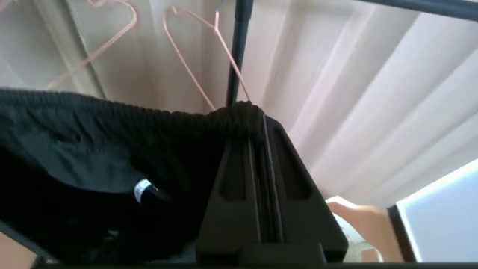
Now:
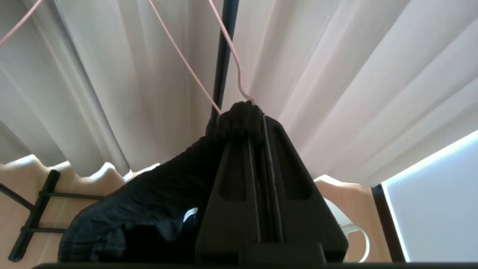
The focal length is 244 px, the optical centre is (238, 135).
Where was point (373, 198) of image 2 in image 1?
[389, 219]
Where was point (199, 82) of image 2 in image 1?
[210, 103]
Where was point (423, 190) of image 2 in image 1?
[437, 209]
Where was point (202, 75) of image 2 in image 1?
[212, 97]
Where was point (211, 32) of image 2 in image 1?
[222, 59]
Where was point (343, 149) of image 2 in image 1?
[352, 166]
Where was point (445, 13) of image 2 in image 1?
[444, 39]
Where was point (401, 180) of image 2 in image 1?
[414, 198]
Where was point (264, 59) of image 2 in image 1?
[272, 82]
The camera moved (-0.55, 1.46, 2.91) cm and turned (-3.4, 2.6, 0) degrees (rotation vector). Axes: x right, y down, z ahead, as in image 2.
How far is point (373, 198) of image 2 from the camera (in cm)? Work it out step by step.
Match in image 1: (389, 219)
Lens distortion: small
Without the rotation = (389, 219) rotated by (3.4, -2.6, 0) degrees = (372, 201)
Disparity in y = 201 - 198 = 3 px, too small to triangulate
Estimated depth: about 145.6 cm
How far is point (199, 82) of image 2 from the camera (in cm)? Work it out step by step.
Match in image 1: (210, 103)
Lens distortion: small
Without the rotation = (210, 103) rotated by (3.4, -2.6, 0) degrees = (198, 88)
Disparity in y = 88 - 82 = 6 px, too small to triangulate
Estimated depth: about 76.2 cm
